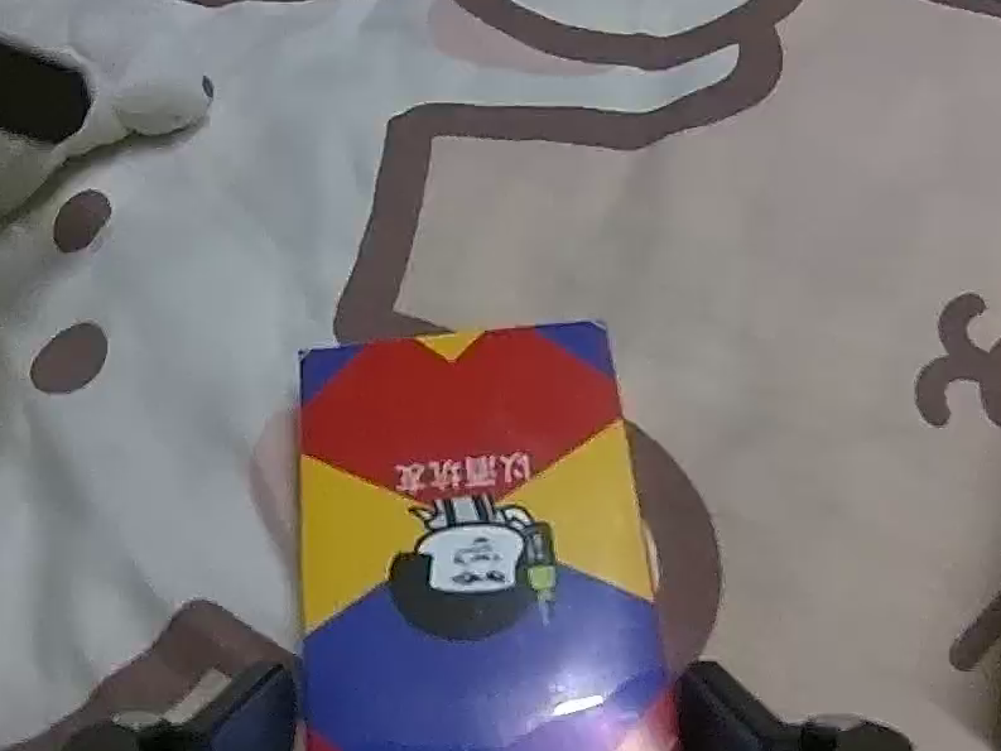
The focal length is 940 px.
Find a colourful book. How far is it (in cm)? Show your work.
Location: (485, 650)
Endpoints: (303, 600), (648, 560)
Apparent span = √((648 - 303)² + (600 - 560)²) = 347 px
Real span ≈ 5.3 cm
Distance = focal length × real span / apparent span = 940 × 5.3 / 347 = 14.4 cm
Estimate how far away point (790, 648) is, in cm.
16.6
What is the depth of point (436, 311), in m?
0.198
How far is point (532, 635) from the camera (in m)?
0.133
